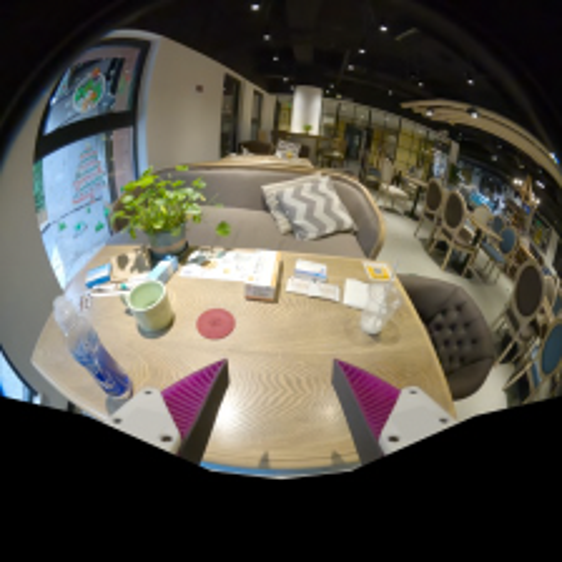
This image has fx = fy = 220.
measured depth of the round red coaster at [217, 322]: 48.4 centimetres
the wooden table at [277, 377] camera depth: 39.3 centimetres
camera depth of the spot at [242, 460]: 25.6 centimetres
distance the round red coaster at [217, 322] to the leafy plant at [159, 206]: 36.3 centimetres
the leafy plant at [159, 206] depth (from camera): 52.2 centimetres
